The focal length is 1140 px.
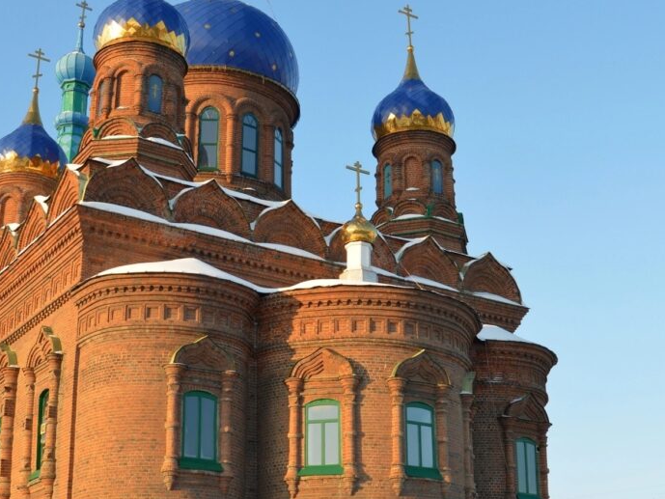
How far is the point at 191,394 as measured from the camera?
19485mm

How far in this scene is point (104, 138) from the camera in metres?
25.0

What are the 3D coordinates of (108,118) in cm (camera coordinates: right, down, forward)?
(-494, -289, 2555)

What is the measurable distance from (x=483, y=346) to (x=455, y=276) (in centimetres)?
329

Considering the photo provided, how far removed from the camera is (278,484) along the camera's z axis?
19.9 m

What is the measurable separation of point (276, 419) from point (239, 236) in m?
4.58

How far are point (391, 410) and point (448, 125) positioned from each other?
42.0 ft

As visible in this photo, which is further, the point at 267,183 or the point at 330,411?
the point at 267,183

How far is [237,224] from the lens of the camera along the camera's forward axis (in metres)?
23.7

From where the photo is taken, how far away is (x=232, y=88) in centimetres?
2806

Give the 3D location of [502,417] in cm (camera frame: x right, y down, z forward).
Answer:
(357, 353, 2379)

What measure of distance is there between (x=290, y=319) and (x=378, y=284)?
174cm

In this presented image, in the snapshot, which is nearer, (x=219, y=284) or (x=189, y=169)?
(x=219, y=284)

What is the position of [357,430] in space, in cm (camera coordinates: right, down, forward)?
(43, 313, 1959)

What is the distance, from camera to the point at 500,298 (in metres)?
27.5

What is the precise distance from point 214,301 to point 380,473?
4.14 meters

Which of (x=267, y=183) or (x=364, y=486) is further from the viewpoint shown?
(x=267, y=183)

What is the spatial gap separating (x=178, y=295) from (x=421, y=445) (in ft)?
16.4

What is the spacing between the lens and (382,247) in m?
24.6

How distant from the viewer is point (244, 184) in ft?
89.4

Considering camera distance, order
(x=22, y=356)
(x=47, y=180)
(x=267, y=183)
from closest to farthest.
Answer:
(x=22, y=356)
(x=267, y=183)
(x=47, y=180)

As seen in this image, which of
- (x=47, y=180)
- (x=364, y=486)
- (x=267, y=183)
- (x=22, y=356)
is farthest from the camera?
(x=47, y=180)

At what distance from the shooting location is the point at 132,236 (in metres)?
21.7
